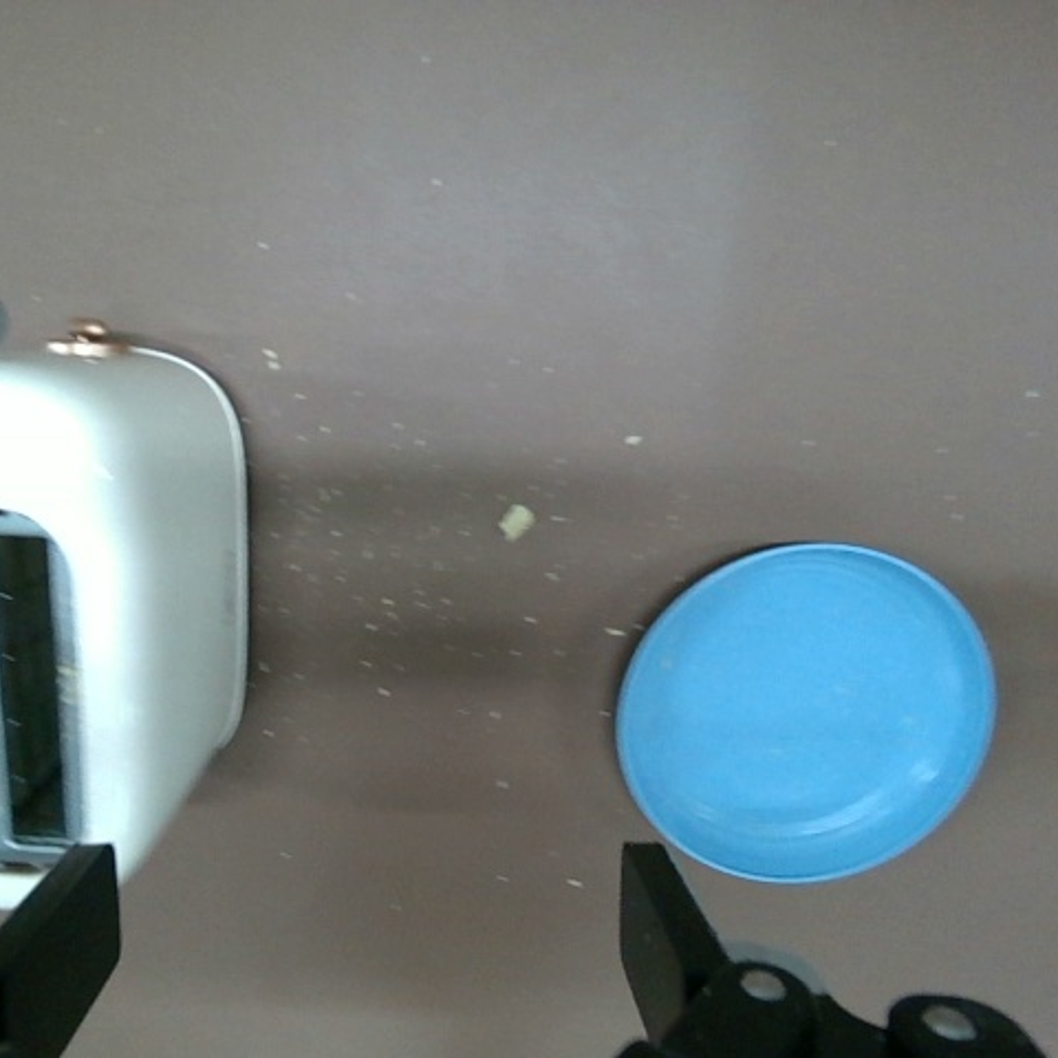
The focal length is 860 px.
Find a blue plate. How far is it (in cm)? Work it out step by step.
Position in the image: (807, 704)
Opposite edges: (618, 713), (992, 713)
Span in the image = 992 − 618 = 374 px
Actual span ≈ 19.9 cm
Distance from the camera = focal length × actual span ÷ span in the image = 860 × 19.9 ÷ 374 = 45.8 cm
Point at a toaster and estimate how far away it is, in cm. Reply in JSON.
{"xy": [69, 479], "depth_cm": 30.3}
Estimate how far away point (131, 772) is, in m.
0.333
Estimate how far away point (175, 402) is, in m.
0.377
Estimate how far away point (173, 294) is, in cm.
44.1
